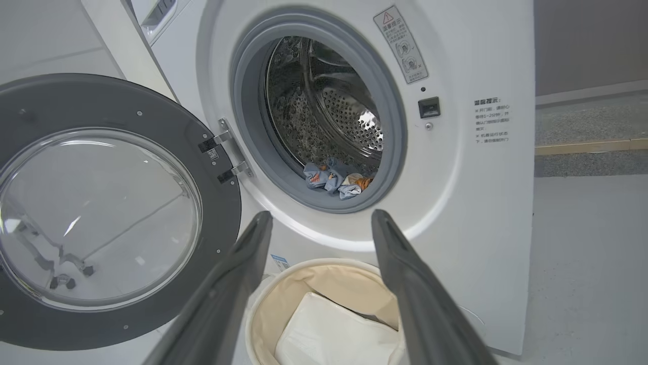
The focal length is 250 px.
Give the depth of the surface at <453, 199> relative to the camera. Give it in m. Digits only.
0.315
Which has the lower depth value, the surface at <583, 273> or the surface at <102, 283>?
surface at <102, 283>
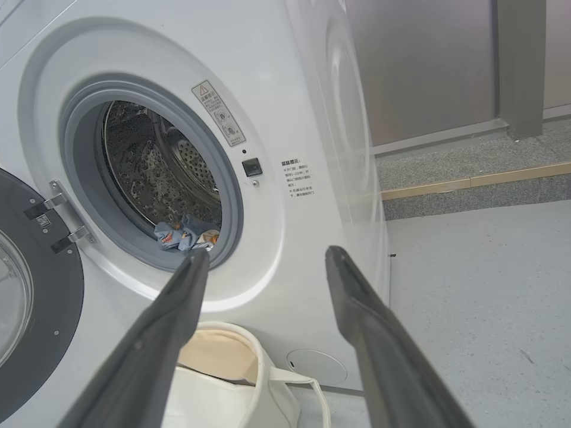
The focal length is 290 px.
Give the depth of the surface at <295, 315> relative to the camera. Give it in m. Digits only.
0.467
Which has the lower depth value, the surface at <259, 167> or the surface at <19, 288>?
surface at <259, 167>
